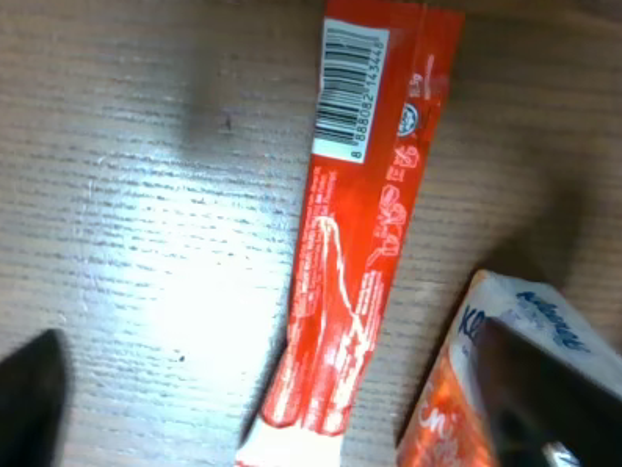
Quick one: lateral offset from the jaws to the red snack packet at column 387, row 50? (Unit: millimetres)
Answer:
31 millimetres to the right
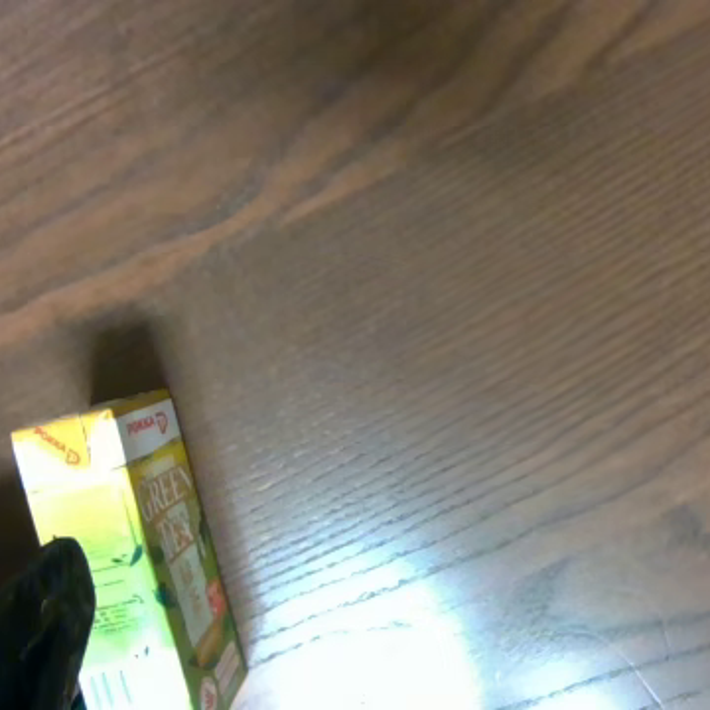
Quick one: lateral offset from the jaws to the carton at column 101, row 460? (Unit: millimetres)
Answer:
104 millimetres to the left
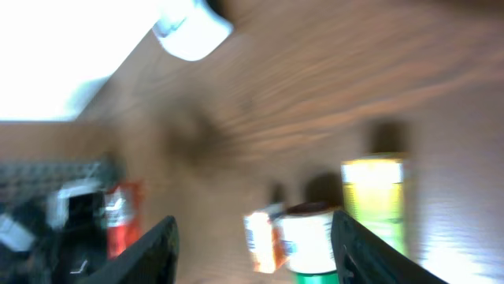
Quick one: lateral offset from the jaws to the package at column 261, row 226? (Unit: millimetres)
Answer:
14 millimetres to the right
